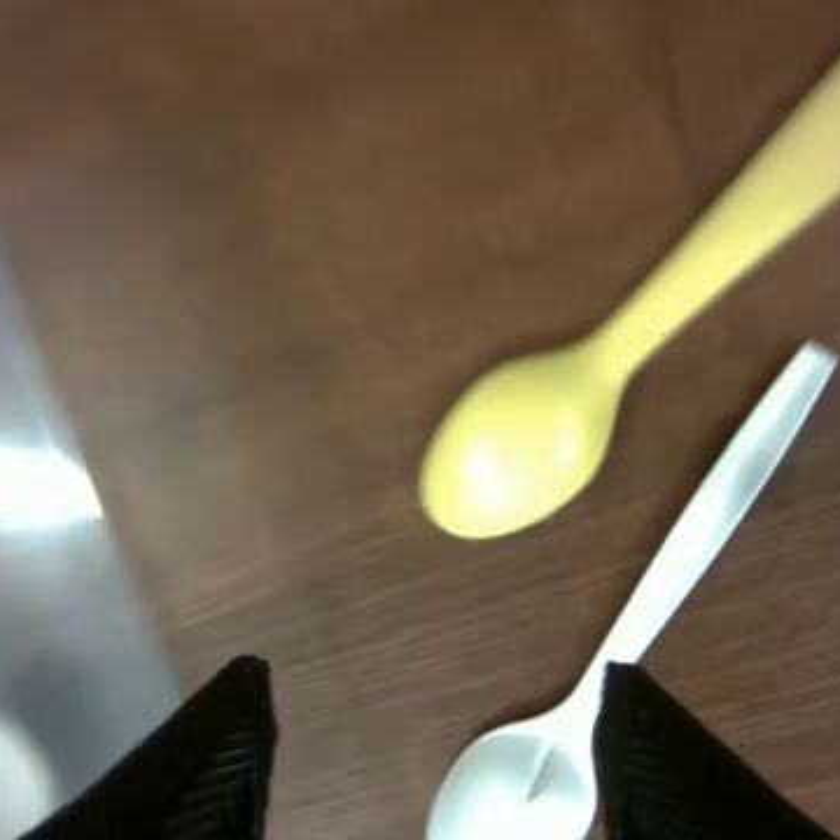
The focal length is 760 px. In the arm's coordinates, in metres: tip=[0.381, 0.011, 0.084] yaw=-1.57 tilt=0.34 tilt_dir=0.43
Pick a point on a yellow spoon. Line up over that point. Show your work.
Yellow spoon: at (516, 453)
Going straight down, the gripper lands at: (486, 525)
Error right in the image ≈ 0.007 m
Error up in the image ≈ 0.018 m
Image right, in the arm's axes = (cos(yaw), sin(yaw)) = (cos(-1.57), sin(-1.57)) = (0.001, -1.000)
Image up, in the arm's axes = (-sin(yaw), cos(yaw)) = (1.000, 0.001)
Move = error right × image right + error up × image up = 0.007 × (0.001, -1.000) + 0.018 × (1.000, 0.001) = (0.018, -0.007) m
New position = tip + move = (0.381, 0.011) + (0.018, -0.007) = (0.399, 0.004) m
Length of the move = √(0.018² + (-0.007)²) = 0.019 m
Lined up to begin with (within 0.02 m)? 0.019 < 0.02, so yes
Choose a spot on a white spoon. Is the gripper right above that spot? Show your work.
White spoon: at (516, 792)
Going straight down, the gripper lands at: (486, 525)
Error right in the image ≈ 0.007 m
Error up in the image ≈ -0.073 m
Image right, in the arm's axes = (cos(yaw), sin(yaw)) = (cos(-1.57), sin(-1.57)) = (0.001, -1.000)
Image up, in the arm's axes = (-sin(yaw), cos(yaw)) = (1.000, 0.001)
Move = error right × image right + error up × image up = 0.007 × (0.001, -1.000) + (-0.073) × (1.000, 0.001) = (-0.073, -0.007) m
New position = tip + move = (0.381, 0.011) + (-0.073, -0.007) = (0.308, 0.004) m
Length of the move = √((-0.073)² + (-0.007)²) = 0.073 m
Lined up (within 0.02 m)? 0.073 ≥ 0.02, so no
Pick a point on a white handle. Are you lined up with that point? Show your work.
White handle: at (733, 481)
Going straight down, the gripper lands at: (486, 525)
Error right in the image ≈ 0.056 m
Error up in the image ≈ 0.010 m
Image right, in the arm's axes = (cos(yaw), sin(yaw)) = (cos(-1.57), sin(-1.57)) = (0.001, -1.000)
Image up, in the arm's axes = (-sin(yaw), cos(yaw)) = (1.000, 0.001)
Move = error right × image right + error up × image up = 0.056 × (0.001, -1.000) + 0.010 × (1.000, 0.001) = (0.010, -0.056) m
New position = tip + move = (0.381, 0.011) + (0.010, -0.056) = (0.391, -0.045) m
Length of the move = √(0.010² + (-0.056)²) = 0.057 m
Lined up (within 0.02 m)? 0.057 ≥ 0.02, so no
